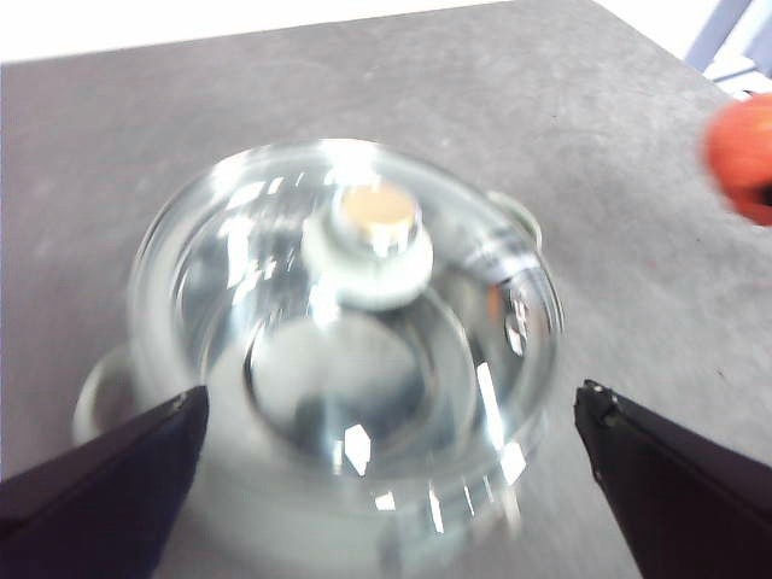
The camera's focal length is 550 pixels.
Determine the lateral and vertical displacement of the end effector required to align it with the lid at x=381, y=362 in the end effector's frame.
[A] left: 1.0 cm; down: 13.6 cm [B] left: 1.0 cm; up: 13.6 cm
A
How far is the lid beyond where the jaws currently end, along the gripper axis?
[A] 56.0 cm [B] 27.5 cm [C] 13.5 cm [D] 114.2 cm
B
